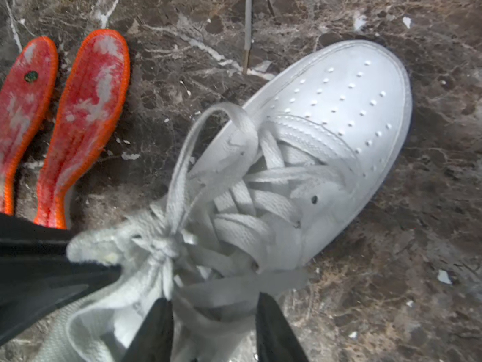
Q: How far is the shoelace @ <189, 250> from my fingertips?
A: 22 millimetres away.
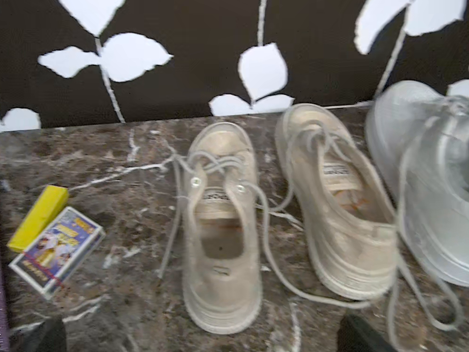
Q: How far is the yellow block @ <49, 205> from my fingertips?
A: 373 millimetres away.
